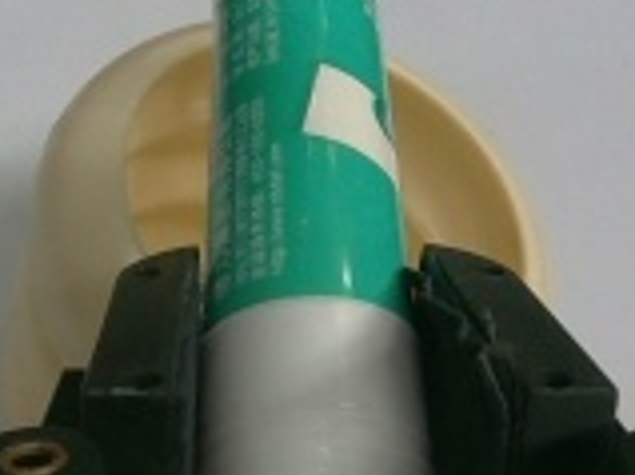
<question>Hey, which is nearer the camera, the spot at column 525, row 1 or the spot at column 193, row 293?</question>
<answer>The spot at column 193, row 293.</answer>
<question>From where this photo was taken, how far away is the glue stick at column 301, row 213? (in mm)</question>
<answer>100 mm.</answer>
<question>How much distance separates the camera from the spot at column 345, row 197? (in mm)</question>
<answer>103 mm.</answer>
<question>how far behind the spot at column 197, row 301, depth-wise, is the spot at column 297, row 69? (in mm)</question>
<answer>22 mm.</answer>
<question>Give the depth of the spot at column 265, row 185 relative to the camera. (in mm)</question>
<answer>102 mm.</answer>
<question>what is distance of the spot at column 601, row 249 to the camera
(in mm)</question>
<answer>329 mm.</answer>
<question>Say how far the spot at column 297, row 69 is from the glue stick at column 301, row 213. (in mm)</question>
<answer>28 mm.</answer>
